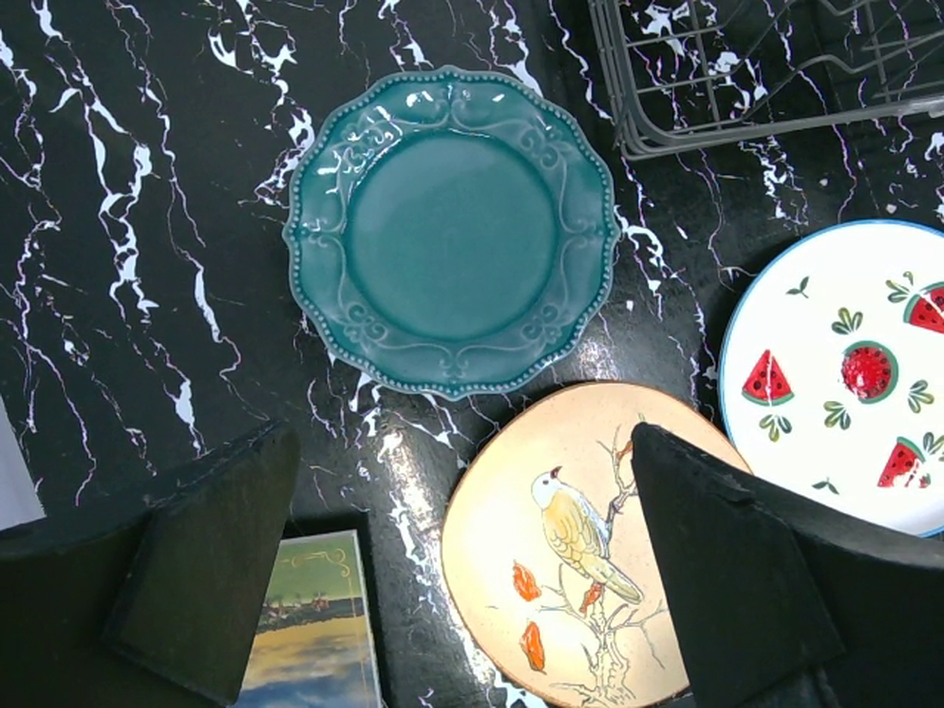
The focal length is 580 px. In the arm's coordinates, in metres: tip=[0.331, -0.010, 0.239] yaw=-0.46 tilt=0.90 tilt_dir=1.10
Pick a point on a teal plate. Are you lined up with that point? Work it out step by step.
Teal plate: at (450, 235)
Going straight down, the gripper lands at: (465, 400)
Gap right in the image ≈ -0.010 m
Gap up in the image ≈ 0.106 m
Image right, in the arm's axes = (cos(yaw), sin(yaw)) = (cos(-0.46), sin(-0.46)) = (0.896, -0.444)
Image up, in the arm's axes = (-sin(yaw), cos(yaw)) = (0.444, 0.896)
Move = gap right × image right + gap up × image up = -0.010 × (0.896, -0.444) + 0.106 × (0.444, 0.896) = (0.038, 0.099) m
Goal = tip + move = (0.331, -0.010) + (0.038, 0.099) = (0.369, 0.089) m
Distance to move = √(0.038² + 0.099²) = 0.106 m
Lined up (within 0.02 m)? 0.106 ≥ 0.02, so no
